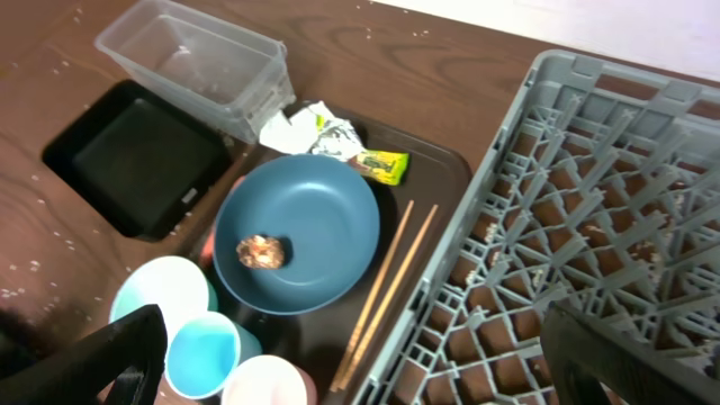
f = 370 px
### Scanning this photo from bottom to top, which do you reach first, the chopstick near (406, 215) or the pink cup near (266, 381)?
The pink cup

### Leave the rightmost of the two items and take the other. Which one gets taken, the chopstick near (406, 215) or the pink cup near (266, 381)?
The pink cup

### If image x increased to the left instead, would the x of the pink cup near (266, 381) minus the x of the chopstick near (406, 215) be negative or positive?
Positive

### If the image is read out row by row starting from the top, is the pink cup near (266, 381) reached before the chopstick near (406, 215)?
No

